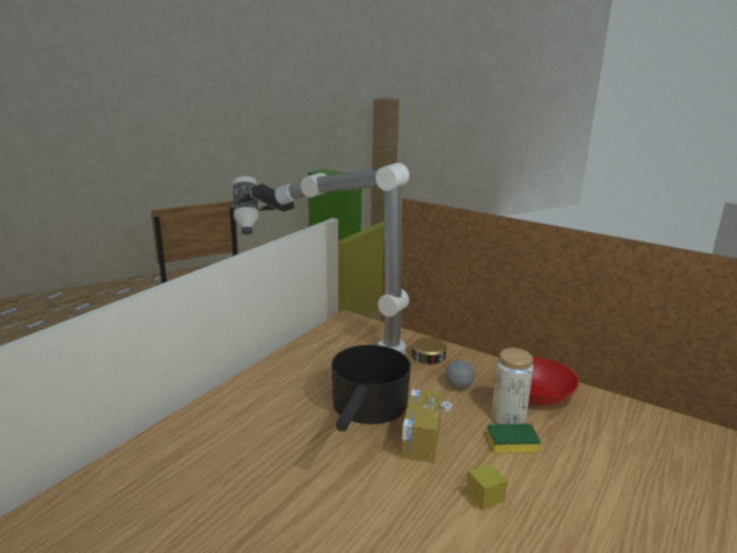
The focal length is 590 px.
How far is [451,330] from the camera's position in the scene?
5.948 feet

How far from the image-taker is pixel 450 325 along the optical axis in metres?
1.812

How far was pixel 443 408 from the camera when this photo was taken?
1265 mm

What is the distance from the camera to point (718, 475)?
109.4 cm

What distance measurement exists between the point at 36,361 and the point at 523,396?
0.896m

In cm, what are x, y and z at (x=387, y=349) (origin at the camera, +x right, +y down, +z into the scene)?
(4.2, 16.5, 132.4)

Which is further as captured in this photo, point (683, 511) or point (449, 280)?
point (449, 280)

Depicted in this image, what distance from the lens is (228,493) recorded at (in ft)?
3.360

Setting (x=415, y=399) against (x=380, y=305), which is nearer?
(x=415, y=399)

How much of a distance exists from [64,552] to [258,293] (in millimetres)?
678

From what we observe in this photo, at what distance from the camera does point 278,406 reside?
4.150 feet

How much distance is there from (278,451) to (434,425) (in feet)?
0.994

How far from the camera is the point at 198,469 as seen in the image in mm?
1079

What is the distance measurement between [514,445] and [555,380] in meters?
0.279

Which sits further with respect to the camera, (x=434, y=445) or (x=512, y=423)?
(x=512, y=423)

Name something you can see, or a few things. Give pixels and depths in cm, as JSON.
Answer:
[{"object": "block", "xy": [486, 486], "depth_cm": 98.6}, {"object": "ball", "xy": [460, 374], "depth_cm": 130.6}, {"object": "sponge", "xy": [513, 438], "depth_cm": 114.1}, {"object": "bottle", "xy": [247, 207], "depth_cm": 157.3}]

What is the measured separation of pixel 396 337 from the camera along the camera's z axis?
1439 millimetres

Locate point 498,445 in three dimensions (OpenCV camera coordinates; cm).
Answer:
(25.0, 32.5, 113.1)
